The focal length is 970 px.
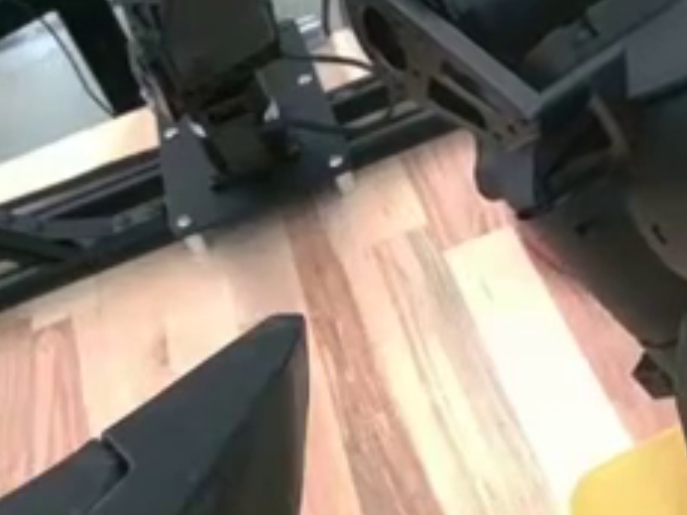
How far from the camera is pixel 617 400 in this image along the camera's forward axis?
47.3 centimetres

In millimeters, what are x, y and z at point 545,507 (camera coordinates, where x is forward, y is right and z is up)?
(447, 93, -114)

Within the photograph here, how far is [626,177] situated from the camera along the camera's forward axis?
0.204m

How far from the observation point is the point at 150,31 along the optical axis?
556mm

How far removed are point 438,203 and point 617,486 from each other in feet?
0.761

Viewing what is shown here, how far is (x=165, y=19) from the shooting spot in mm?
531

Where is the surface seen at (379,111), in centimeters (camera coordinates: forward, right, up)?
(68.8, 2.6, 10.5)

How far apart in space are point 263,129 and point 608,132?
0.457 meters

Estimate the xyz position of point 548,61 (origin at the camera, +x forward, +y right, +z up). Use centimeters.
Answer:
(21.2, 4.6, 4.4)

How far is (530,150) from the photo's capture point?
207 mm

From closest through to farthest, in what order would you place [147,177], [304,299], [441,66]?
[441,66] < [304,299] < [147,177]

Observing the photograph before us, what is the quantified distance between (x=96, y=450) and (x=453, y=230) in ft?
1.710

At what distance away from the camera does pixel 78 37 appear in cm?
99.3

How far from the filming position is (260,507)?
0.086 meters

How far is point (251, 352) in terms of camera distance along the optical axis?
9.7 centimetres

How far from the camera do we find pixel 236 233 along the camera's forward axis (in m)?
0.651

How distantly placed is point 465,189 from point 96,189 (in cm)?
27.6

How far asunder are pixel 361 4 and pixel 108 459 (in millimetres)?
177

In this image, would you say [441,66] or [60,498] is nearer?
[60,498]

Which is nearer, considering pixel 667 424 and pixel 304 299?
pixel 667 424

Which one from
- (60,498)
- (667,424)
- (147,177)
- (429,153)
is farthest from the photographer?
(147,177)

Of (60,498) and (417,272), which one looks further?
(417,272)

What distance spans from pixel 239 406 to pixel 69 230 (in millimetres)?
607
